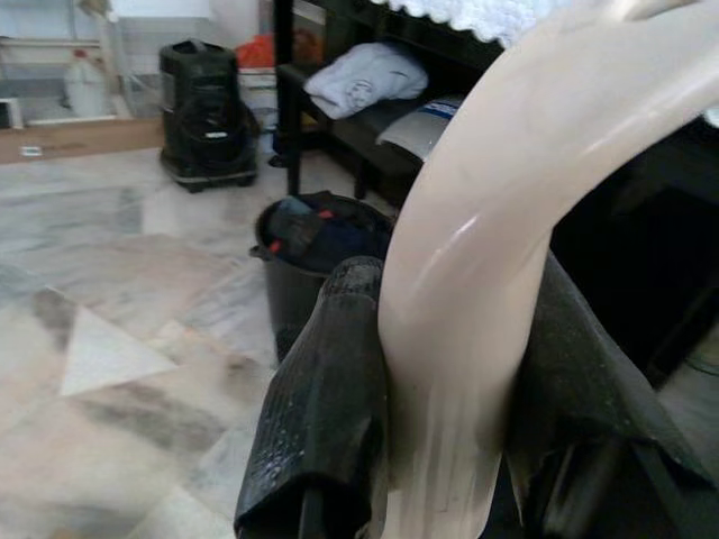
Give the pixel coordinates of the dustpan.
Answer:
[483,282]

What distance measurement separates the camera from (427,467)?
2.79 inches

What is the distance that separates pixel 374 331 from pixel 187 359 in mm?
984

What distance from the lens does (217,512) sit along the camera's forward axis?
74.2cm

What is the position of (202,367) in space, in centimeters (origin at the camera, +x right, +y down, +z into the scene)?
(-32.7, 21.6, 94.3)

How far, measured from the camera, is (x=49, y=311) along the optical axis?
1.009 m

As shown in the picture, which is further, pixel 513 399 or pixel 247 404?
pixel 247 404

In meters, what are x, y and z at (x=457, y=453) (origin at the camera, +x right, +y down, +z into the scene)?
(0.015, 0.029, 0.070)

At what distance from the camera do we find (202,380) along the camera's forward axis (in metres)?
0.922

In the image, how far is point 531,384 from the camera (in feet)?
0.198

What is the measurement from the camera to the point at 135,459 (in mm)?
794

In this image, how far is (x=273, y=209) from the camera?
3.069 ft

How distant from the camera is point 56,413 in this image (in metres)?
0.837

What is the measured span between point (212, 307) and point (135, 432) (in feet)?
1.087

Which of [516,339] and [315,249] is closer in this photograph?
[516,339]

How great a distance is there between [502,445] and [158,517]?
2.738ft

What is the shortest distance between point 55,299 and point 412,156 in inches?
34.13
